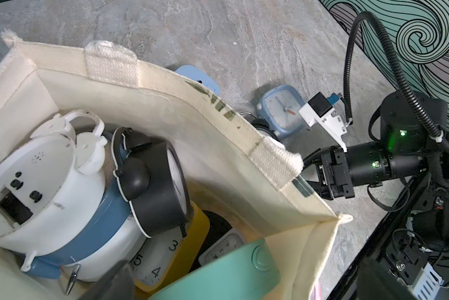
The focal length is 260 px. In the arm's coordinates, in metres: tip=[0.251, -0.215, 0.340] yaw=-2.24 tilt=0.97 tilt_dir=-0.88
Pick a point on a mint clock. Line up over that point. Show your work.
Mint clock: pixel (213, 287)
Spot straight below the gripper: (185, 263)
Gap right in the image: about 0.014 m
Gap up in the image: about -0.016 m
Image right, in the arm's axes = (cos(yaw), sin(yaw)) = (cos(-2.24), sin(-2.24)) = (-0.620, -0.784)
Image up, in the arm's axes = (-sin(yaw), cos(yaw)) = (0.784, -0.620)
Move = gap right * image right + gap up * image up = 0.014 * (-0.620, -0.784) + (-0.016) * (0.784, -0.620) = (-0.021, -0.001) m
Target = tip + move = (0.251, -0.215) + (-0.021, -0.001) = (0.230, -0.216) m
Length of the move = sqrt((-0.021)^2 + (-0.001)^2) = 0.021 m
Lined up before the move (within 0.02 m)? 0.021 >= 0.02, so no
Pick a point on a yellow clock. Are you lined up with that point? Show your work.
Yellow clock: pixel (191, 241)
Spot straight below the gripper: (185, 263)
Gap right in the image: about 0.005 m
Gap up in the image: about 0.022 m
Image right, in the arm's axes = (cos(yaw), sin(yaw)) = (cos(-2.24), sin(-2.24)) = (-0.620, -0.784)
Image up, in the arm's axes = (-sin(yaw), cos(yaw)) = (0.784, -0.620)
Move = gap right * image right + gap up * image up = 0.005 * (-0.620, -0.784) + 0.022 * (0.784, -0.620) = (0.014, -0.018) m
Target = tip + move = (0.251, -0.215) + (0.014, -0.018) = (0.265, -0.233) m
Length of the move = sqrt(0.014^2 + (-0.018)^2) = 0.023 m
Lined up (within 0.02 m)? 0.023 >= 0.02, so no
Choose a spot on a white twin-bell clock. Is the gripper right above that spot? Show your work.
White twin-bell clock: pixel (40, 178)
Spot straight below the gripper: (185, 263)
Gap right in the image: about -0.129 m
Gap up in the image: about 0.057 m
Image right, in the arm's axes = (cos(yaw), sin(yaw)) = (cos(-2.24), sin(-2.24)) = (-0.620, -0.784)
Image up, in the arm's axes = (-sin(yaw), cos(yaw)) = (0.784, -0.620)
Move = gap right * image right + gap up * image up = -0.129 * (-0.620, -0.784) + 0.057 * (0.784, -0.620) = (0.125, 0.066) m
Target = tip + move = (0.251, -0.215) + (0.125, 0.066) = (0.376, -0.149) m
Length of the move = sqrt(0.125^2 + 0.066^2) = 0.141 m
Lined up (within 0.02 m)? 0.141 >= 0.02, so no
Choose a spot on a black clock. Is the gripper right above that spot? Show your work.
Black clock: pixel (156, 188)
Spot straight below the gripper: (185, 263)
Gap right in the image: about -0.040 m
Gap up in the image: about 0.058 m
Image right, in the arm's axes = (cos(yaw), sin(yaw)) = (cos(-2.24), sin(-2.24)) = (-0.620, -0.784)
Image up, in the arm's axes = (-sin(yaw), cos(yaw)) = (0.784, -0.620)
Move = gap right * image right + gap up * image up = -0.040 * (-0.620, -0.784) + 0.058 * (0.784, -0.620) = (0.070, -0.005) m
Target = tip + move = (0.251, -0.215) + (0.070, -0.005) = (0.321, -0.220) m
Length of the move = sqrt(0.070^2 + (-0.005)^2) = 0.070 m
Lined up (within 0.02 m)? 0.070 >= 0.02, so no
